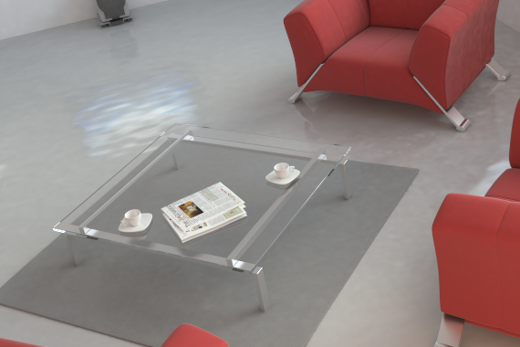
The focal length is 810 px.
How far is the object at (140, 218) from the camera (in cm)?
396.2
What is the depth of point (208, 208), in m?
3.969
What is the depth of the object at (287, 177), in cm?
415.7
